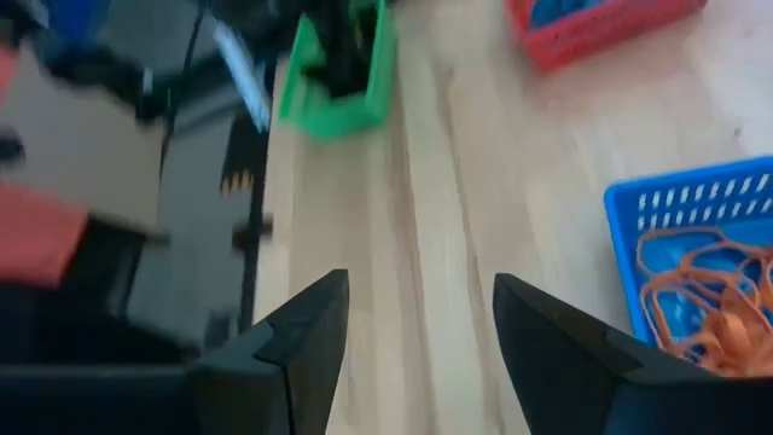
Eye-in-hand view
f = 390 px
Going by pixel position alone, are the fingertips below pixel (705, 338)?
no
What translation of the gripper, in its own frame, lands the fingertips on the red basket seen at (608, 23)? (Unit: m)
0.160 m right, 0.094 m up, 0.240 m forward
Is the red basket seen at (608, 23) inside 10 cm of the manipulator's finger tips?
no
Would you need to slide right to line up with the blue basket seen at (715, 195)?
yes
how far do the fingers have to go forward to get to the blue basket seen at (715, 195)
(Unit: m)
0.119 m
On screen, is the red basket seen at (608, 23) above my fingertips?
yes
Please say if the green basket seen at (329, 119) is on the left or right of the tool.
left
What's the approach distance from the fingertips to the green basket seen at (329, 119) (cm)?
31.9 cm
